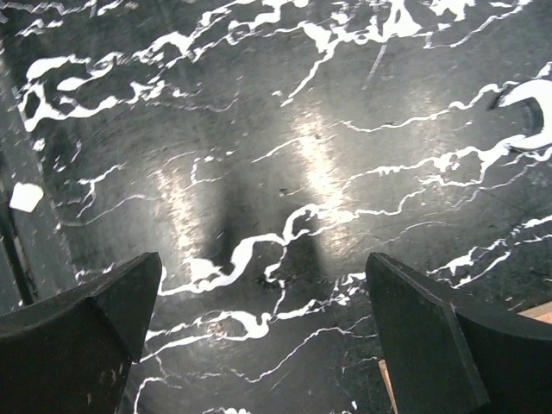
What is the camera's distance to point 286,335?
9.52 inches

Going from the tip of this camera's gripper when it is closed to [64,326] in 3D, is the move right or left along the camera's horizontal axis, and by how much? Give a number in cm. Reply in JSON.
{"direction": "left", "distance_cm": 4.1}

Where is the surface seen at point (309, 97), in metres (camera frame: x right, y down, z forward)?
(0.020, -0.067, 0.232)

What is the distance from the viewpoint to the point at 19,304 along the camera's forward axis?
0.238m

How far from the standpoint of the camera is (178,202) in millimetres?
234

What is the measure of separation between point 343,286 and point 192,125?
0.140 m

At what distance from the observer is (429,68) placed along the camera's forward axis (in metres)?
0.233

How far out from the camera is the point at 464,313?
82 mm

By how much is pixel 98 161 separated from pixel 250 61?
0.371 ft

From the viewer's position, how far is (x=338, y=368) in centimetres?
24.4

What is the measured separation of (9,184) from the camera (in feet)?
0.776

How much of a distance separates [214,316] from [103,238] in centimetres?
8.6

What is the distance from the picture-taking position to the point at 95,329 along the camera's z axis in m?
0.094

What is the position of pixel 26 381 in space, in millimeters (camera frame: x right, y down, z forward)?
(-46, 32, 66)

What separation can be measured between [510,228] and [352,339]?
0.124m

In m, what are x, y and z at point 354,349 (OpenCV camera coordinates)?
(0.051, 0.093, 0.244)

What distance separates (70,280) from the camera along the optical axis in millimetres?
237

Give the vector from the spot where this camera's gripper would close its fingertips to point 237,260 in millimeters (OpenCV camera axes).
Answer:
(-19, 14, 89)

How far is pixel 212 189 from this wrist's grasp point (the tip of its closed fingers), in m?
0.097

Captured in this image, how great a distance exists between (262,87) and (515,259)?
19.5 centimetres

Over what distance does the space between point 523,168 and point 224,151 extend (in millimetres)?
190

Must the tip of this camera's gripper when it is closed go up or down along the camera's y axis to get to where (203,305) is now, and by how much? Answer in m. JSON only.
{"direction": "down", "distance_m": 0.043}
